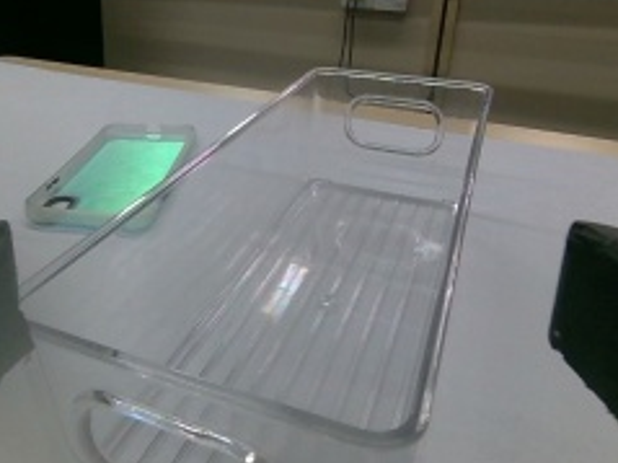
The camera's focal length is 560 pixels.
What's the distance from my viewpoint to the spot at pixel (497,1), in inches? Maybe 55.4 in.
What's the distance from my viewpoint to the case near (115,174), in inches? Maybe 14.2 in.
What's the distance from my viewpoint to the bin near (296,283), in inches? Maybe 10.7 in.
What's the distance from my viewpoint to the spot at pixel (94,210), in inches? Maybe 12.7 in.
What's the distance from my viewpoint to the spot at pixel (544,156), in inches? Maybe 16.5 in.
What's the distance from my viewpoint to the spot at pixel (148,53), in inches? Maybe 67.3 in.
